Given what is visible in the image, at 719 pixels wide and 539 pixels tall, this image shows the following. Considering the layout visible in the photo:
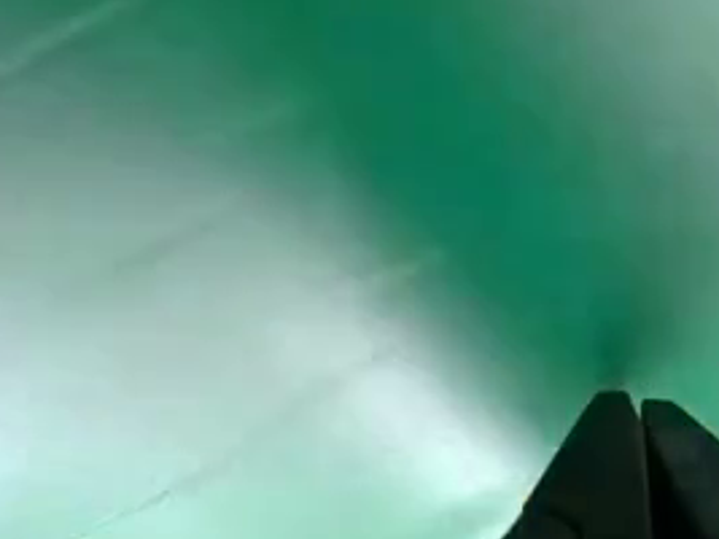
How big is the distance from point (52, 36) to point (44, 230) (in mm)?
20

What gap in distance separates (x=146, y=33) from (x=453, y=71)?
2.7 centimetres

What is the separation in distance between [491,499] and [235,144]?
0.256 ft

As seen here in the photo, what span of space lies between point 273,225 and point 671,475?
0.155 feet

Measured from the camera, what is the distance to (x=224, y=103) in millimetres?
83

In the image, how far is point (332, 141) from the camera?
88 mm

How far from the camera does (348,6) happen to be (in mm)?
79

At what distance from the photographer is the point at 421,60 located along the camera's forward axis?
8.4 centimetres

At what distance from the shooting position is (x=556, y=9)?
82mm

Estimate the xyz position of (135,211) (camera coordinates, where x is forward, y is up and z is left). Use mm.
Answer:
(89, 5, 20)

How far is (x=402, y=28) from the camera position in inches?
3.18

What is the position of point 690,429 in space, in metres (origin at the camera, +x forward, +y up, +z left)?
(0.088, -0.017, -0.035)

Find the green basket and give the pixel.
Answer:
[612, 246]

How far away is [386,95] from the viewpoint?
0.086 metres

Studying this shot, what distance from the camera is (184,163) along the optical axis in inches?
3.41
